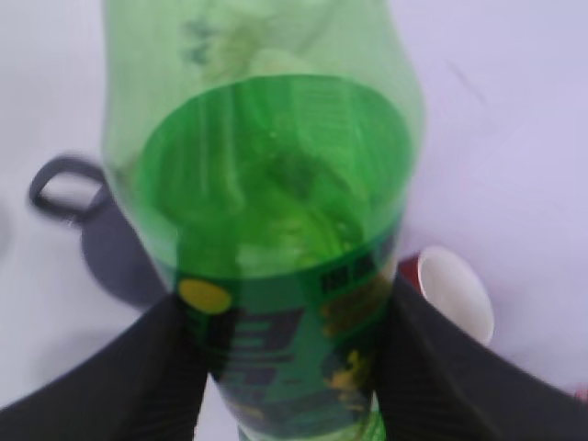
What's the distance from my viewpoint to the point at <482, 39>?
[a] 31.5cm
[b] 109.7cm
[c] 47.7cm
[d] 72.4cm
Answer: a
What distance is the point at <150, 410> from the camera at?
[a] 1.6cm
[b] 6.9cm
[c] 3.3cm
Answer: b
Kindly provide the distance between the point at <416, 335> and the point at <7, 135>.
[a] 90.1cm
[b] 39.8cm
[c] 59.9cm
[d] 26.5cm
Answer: d
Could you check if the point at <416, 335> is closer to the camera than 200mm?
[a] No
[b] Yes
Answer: b
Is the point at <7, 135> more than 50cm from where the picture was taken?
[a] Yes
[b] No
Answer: b
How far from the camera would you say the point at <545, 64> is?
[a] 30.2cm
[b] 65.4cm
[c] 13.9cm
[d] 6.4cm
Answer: a
